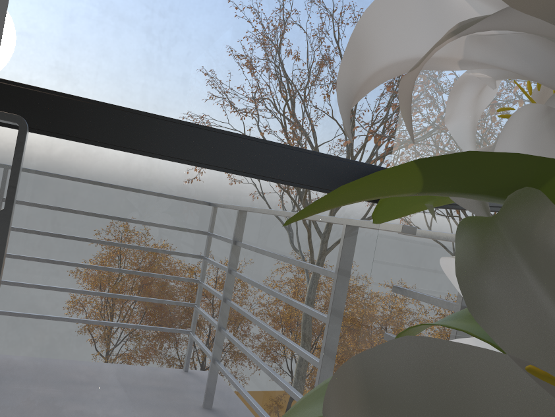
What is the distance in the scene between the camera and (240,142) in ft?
4.42

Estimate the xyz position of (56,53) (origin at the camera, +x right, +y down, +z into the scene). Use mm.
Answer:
(-1292, -907, 3417)

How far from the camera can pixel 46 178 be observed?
3386 millimetres

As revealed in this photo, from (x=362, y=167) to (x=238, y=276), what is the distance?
5.61 m

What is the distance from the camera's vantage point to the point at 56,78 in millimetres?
3339

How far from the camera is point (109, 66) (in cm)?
361

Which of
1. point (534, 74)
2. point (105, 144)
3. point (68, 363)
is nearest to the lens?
point (534, 74)

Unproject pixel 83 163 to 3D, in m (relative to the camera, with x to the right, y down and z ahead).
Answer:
(-1.20, -0.28, 3.60)

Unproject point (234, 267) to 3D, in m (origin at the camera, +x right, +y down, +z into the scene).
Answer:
(-0.52, 0.72, 7.10)

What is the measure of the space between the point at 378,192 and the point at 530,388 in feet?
0.28

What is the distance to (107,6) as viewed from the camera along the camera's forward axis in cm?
357

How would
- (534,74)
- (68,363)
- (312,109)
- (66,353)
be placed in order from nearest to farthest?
(534,74)
(66,353)
(312,109)
(68,363)

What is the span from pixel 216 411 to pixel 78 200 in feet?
13.2

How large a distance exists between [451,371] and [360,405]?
0.04 metres

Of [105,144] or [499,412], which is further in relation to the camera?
[105,144]

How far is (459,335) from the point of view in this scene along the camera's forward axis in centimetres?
560

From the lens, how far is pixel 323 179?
1425 mm

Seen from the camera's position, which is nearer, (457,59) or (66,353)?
(457,59)

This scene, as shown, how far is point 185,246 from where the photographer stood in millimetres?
3762

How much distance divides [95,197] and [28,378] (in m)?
3.55

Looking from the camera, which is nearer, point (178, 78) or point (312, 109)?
point (178, 78)

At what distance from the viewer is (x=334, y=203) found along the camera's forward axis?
0.22 meters

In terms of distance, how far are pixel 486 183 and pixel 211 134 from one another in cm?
114
